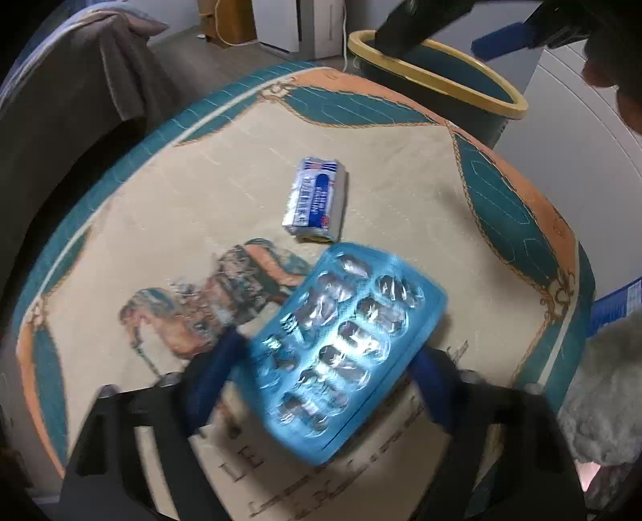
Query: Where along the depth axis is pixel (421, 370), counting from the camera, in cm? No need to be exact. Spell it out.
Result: nine centimetres
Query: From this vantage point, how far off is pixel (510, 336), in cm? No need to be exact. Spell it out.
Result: eleven centimetres
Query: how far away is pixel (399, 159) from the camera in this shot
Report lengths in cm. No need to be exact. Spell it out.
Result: sixteen centimetres
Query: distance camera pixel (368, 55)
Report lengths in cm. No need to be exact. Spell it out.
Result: nineteen centimetres
